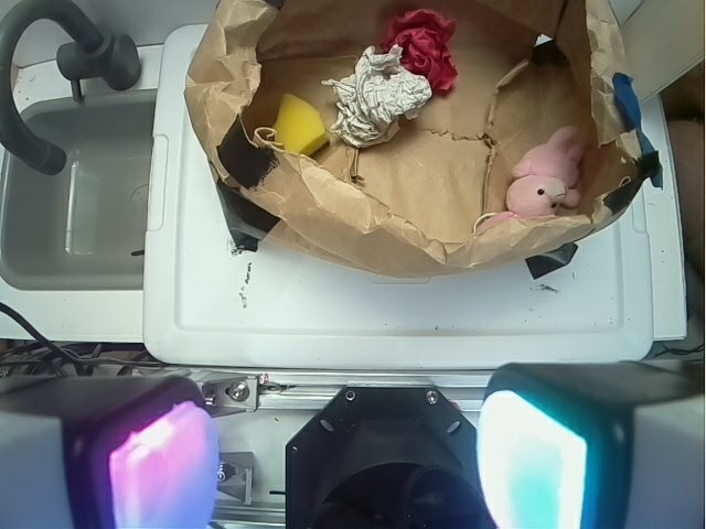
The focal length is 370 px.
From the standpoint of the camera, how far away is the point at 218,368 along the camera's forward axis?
10.97 inches

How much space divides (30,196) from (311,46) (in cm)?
28.4

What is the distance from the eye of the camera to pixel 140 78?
0.304m

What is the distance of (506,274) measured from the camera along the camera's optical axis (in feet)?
0.905

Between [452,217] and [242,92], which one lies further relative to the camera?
[452,217]

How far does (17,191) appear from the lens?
305 millimetres

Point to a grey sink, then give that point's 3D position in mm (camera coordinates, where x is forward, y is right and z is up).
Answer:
(67, 220), at (318, -244, 45)

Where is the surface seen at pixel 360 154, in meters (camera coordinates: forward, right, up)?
(0.286, 0.019, 0.091)

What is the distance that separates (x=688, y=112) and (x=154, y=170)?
18.59 inches

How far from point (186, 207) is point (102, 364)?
145mm

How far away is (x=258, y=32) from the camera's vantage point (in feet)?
0.658

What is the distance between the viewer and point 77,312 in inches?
11.38

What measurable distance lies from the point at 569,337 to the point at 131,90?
415 millimetres

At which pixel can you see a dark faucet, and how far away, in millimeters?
(97, 63), 278 millimeters

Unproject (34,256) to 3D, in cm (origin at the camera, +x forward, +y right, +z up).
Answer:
(30.4, -26.7, 1.2)

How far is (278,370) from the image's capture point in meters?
0.276

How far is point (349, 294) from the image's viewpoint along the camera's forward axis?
0.278m

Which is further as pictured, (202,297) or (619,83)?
(202,297)
